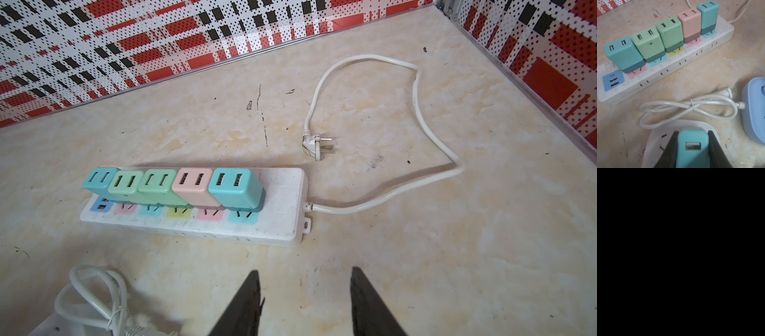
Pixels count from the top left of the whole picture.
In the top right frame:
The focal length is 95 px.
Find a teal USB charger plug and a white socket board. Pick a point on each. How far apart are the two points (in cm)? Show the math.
Teal USB charger plug: pixel (692, 146), depth ≈ 7.6 cm
White socket board: pixel (656, 139), depth ≈ 13.0 cm
Difference across the image ≈ 5.6 cm
Depth difference = 13.0 − 7.6 = 5.4 cm
Total distance = √(difference across the image² + depth difference²) = √(5.6² + 5.4²) = 7.8 cm
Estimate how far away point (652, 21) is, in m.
0.292
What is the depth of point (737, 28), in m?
0.260
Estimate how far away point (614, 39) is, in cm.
26.2
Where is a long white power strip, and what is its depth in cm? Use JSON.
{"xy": [724, 31], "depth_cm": 21.2}
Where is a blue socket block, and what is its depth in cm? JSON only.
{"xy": [760, 116], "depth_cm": 13.5}
